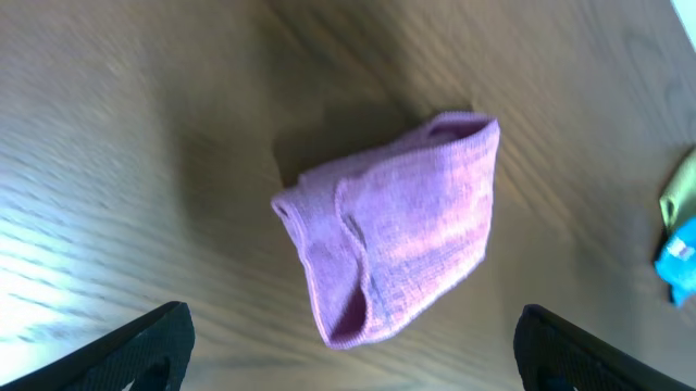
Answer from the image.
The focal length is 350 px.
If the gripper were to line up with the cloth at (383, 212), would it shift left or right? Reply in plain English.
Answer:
The side of the gripper that the cloth at (383, 212) is on is the right.
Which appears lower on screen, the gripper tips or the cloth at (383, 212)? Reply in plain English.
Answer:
In the picture, the gripper tips appear lower than the cloth at (383, 212).
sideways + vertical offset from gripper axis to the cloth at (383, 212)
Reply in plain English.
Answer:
The alignment correction needed for the cloth at (383, 212) in gripper coordinates is 1.9cm right and 2.3cm down.
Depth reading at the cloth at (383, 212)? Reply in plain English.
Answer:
The image puts the cloth at (383, 212) at a depth of 19.8cm.
